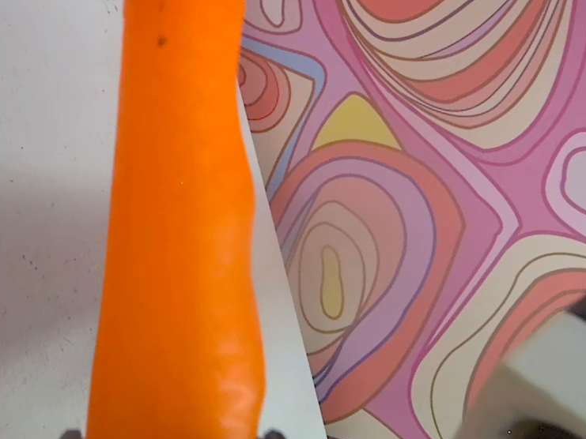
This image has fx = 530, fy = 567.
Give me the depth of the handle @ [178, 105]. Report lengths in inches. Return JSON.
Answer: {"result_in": 3.2}
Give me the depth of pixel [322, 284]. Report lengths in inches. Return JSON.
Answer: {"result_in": 31.4}
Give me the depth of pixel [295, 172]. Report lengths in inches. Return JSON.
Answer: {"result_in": 31.2}
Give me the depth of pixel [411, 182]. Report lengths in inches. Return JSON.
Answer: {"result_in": 29.7}
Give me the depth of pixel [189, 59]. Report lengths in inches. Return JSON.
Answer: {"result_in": 3.3}
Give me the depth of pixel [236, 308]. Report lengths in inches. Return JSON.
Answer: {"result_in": 3.4}
